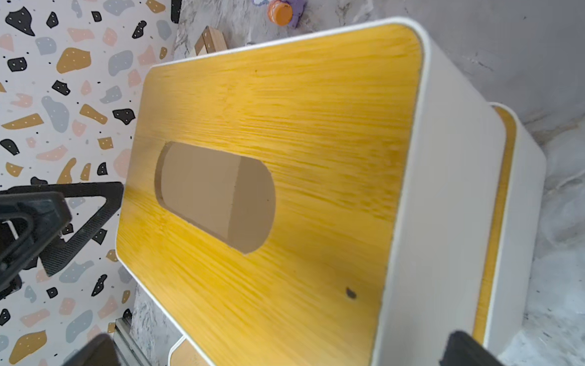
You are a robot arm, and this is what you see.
<question>Is the spot at <247, 187> out past 7 centimeters from the camera? Answer in JSON.</question>
<answer>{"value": true}</answer>
<question>Estimate how far from the lens the spot at <353, 241> is. [cm] Answer in JSON.</question>
<answer>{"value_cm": 9.8}</answer>
<question>Say the depth of the spot at <330, 83>. [cm] Answer in JSON.</question>
<answer>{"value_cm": 11.0}</answer>
<question>which one is more distant the spot at <405, 61> or the spot at <494, 47>
Answer in JSON.</question>
<answer>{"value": "spot at <494, 47>"}</answer>
<question>closer one? the spot at <5, 347> / the spot at <344, 136>
Answer in JSON.</question>
<answer>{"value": "spot at <344, 136>"}</answer>
